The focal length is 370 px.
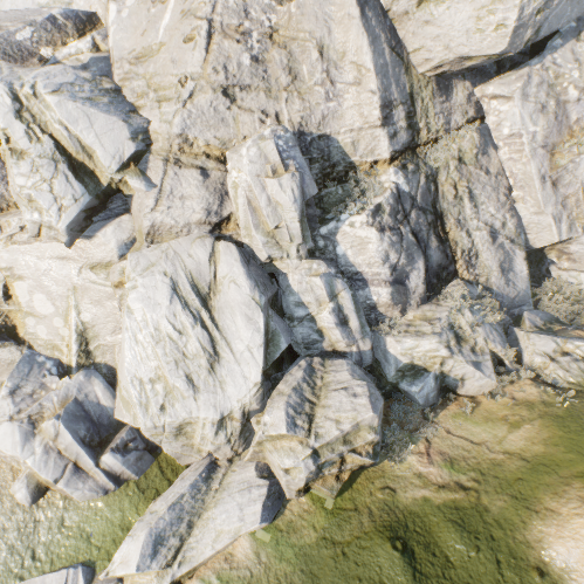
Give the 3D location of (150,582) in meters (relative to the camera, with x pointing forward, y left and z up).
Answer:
(9.44, 3.68, -7.46)

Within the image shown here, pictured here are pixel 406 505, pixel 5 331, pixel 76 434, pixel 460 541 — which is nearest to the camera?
pixel 460 541

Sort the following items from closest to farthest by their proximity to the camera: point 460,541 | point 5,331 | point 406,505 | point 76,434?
point 460,541
point 406,505
point 76,434
point 5,331

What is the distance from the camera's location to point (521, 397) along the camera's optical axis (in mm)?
11714

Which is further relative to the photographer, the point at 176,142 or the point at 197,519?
the point at 176,142

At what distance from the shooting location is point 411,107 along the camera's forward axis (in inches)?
518

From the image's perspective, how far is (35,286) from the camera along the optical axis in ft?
38.7

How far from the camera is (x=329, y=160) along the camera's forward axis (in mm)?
12761

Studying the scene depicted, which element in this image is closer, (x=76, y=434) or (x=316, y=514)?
(x=316, y=514)

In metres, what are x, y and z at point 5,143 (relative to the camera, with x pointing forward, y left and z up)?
(11.01, 9.05, 4.68)

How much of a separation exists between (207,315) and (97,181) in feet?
19.1

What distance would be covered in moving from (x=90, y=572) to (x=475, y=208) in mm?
16576

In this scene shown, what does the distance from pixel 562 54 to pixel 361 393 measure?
43.1 feet

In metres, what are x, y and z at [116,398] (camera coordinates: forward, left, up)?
(11.65, 5.69, -3.42)

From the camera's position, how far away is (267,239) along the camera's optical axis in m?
11.6

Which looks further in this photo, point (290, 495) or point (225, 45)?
point (225, 45)

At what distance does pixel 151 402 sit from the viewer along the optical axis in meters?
10.6

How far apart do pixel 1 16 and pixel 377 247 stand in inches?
630

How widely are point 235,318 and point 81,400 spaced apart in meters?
5.65

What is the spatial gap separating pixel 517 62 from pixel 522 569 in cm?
1553

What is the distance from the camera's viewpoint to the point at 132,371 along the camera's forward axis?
1080cm

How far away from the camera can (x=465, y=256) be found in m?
14.1

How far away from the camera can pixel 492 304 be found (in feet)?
44.9
